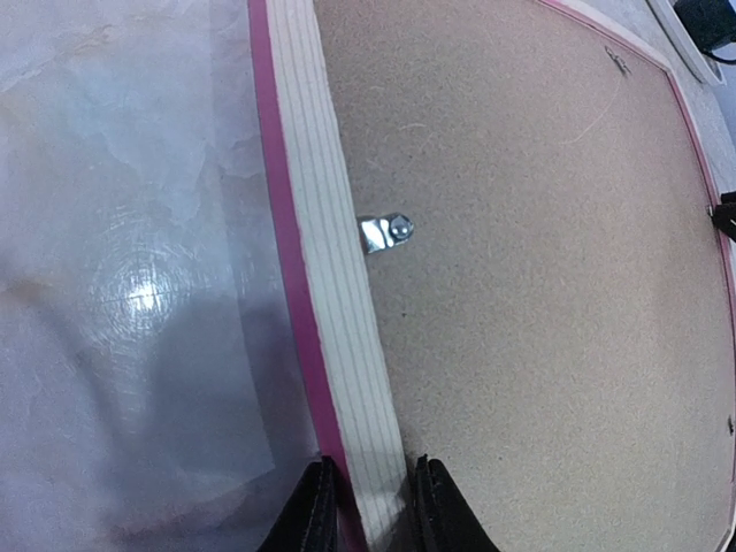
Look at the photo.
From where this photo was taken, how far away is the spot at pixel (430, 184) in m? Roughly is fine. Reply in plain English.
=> Somewhere near 0.12 m.
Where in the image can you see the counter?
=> (127, 230)
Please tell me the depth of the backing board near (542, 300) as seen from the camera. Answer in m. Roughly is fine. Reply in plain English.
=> Approximately 0.14 m.
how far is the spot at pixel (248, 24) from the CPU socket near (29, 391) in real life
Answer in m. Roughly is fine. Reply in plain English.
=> This photo doesn't show any CPU socket.
